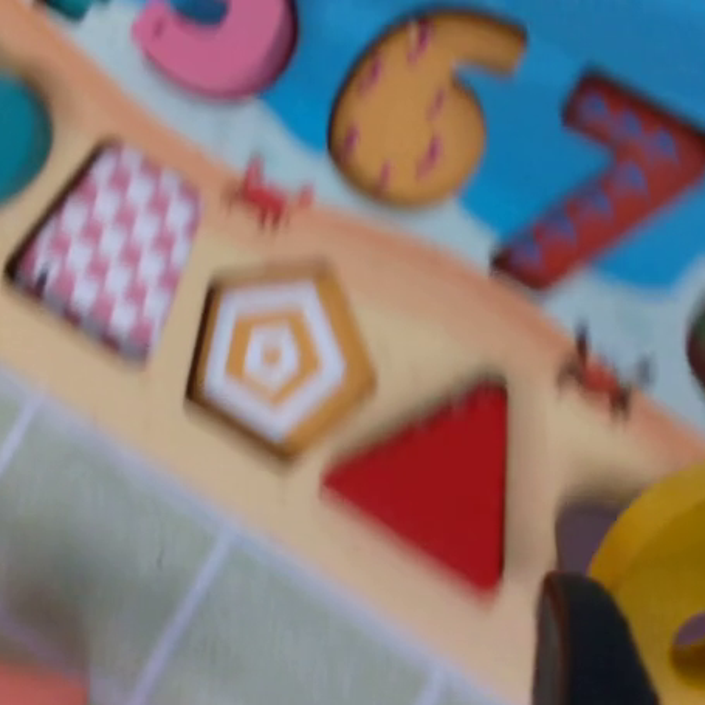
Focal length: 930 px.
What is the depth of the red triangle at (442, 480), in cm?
16.4
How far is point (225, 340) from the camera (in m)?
0.177
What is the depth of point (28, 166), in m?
0.177
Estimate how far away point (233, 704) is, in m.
0.178
